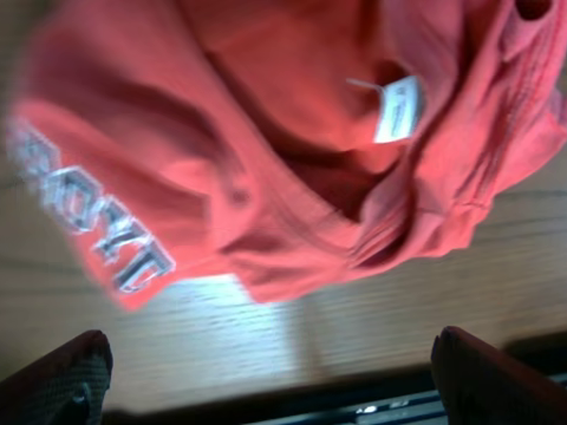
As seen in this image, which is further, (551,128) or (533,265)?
(533,265)

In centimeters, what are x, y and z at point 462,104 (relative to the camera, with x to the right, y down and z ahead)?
(7.8, -4.7, 16.9)

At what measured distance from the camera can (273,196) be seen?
0.509 feet

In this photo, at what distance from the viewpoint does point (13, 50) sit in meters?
0.178

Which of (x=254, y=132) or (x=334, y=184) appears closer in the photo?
(x=254, y=132)

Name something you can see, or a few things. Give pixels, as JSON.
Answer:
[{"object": "T-shirt", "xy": [281, 152]}]

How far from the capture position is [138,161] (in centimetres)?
14.3

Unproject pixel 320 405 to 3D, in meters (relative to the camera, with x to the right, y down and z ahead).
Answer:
(0.029, 0.151, 0.299)

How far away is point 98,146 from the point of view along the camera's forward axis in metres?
0.141

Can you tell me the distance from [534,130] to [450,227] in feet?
0.198

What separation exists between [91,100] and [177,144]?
0.034m

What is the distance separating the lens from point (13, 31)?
175mm

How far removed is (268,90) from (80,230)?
3.89 inches

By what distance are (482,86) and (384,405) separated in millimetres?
245

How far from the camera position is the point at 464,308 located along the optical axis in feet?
0.975

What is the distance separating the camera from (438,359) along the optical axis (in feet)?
0.314

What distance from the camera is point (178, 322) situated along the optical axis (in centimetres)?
25.8

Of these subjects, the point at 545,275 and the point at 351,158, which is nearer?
the point at 351,158
